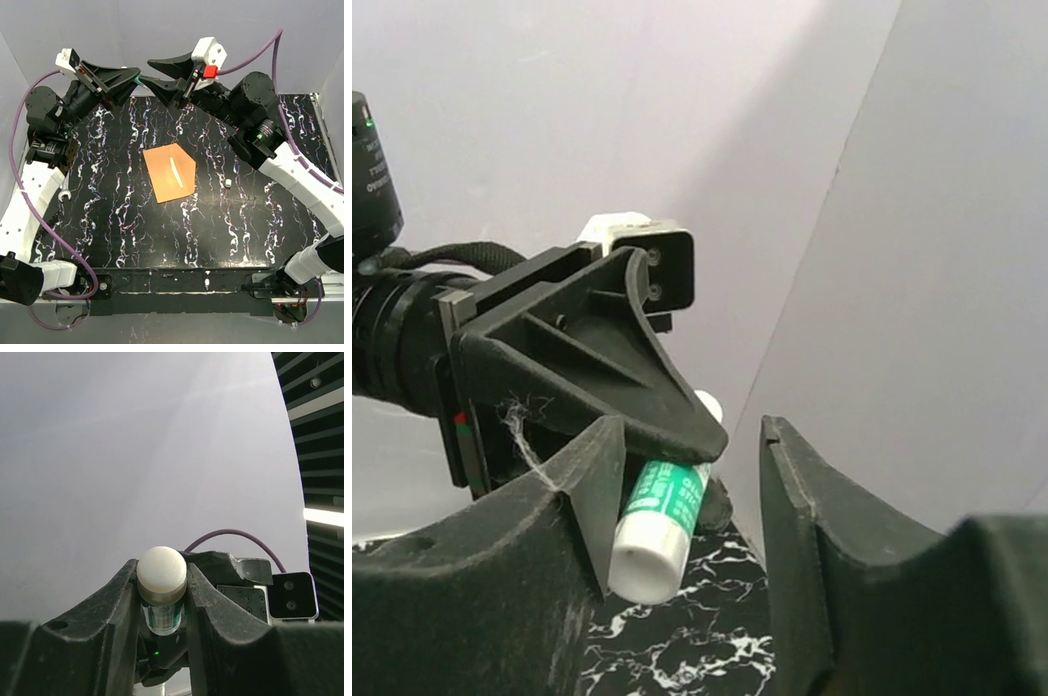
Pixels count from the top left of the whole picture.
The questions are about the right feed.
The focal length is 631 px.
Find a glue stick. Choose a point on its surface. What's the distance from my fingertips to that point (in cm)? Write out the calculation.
Where the fingertips would meet: pixel (687, 429), depth ≈ 14.9 cm
Glue stick: pixel (661, 510), depth ≈ 15.8 cm
Ahead = object depth − fingertip depth = 15.8 − 14.9 = 0.9 cm
Right of the fingertips ≈ -0.7 cm
Down from the fingertips ≈ 2.2 cm
Distance = √(ahead² + right² + down²) = √(0.9² + (-0.7)² + 2.2²) = 2.5 cm
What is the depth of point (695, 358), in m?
0.869
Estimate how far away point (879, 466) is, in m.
0.751
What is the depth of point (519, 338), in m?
0.200
